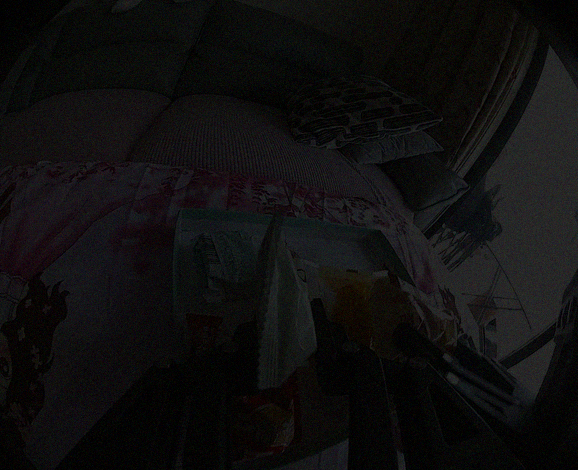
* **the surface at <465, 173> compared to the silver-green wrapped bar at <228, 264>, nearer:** the silver-green wrapped bar at <228, 264>
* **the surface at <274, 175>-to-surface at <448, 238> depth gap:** 88.0 centimetres
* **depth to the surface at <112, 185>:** 21.3 centimetres
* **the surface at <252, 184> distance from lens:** 33.0 centimetres
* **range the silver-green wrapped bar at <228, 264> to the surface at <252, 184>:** 18.5 centimetres
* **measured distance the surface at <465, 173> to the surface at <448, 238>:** 55.8 centimetres
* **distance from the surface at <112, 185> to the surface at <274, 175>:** 26.8 centimetres
